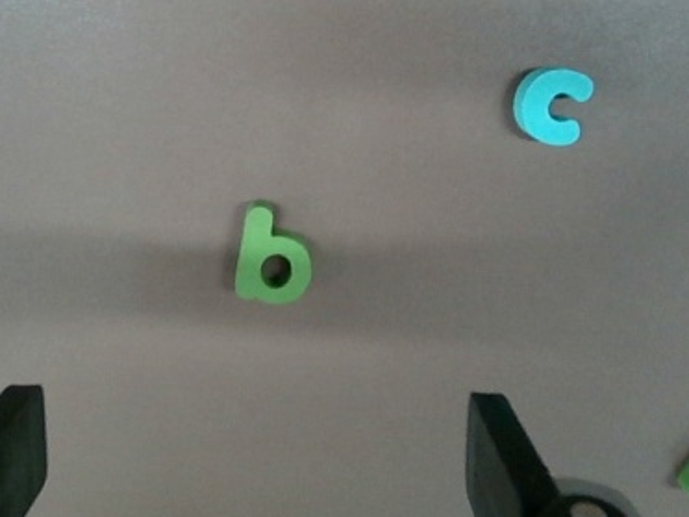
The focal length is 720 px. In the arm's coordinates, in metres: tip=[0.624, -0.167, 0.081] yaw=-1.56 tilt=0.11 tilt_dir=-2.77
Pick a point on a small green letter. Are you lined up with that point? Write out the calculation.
Small green letter: pixel (273, 271)
Spot straight below the gripper: (262, 297)
Gap right in the picture ~ 0.004 m
Gap up in the picture ~ 0.006 m
Picture right, in the arm's axes = (cos(yaw), sin(yaw)) = (cos(-1.56), sin(-1.56)) = (0.011, -1.000)
Picture up, in the arm's axes = (-sin(yaw), cos(yaw)) = (1.000, 0.011)
Move = gap right * picture right + gap up * picture up = 0.004 * (0.011, -1.000) + 0.006 * (1.000, 0.011) = (0.006, -0.004) m
Goal = tip + move = (0.624, -0.167) + (0.006, -0.004) = (0.630, -0.171) m
Length of the move = sqrt(0.006**2 + (-0.004)**2) = 0.007 m
Lined up (within 0.02 m)? 0.007 < 0.02, so yes
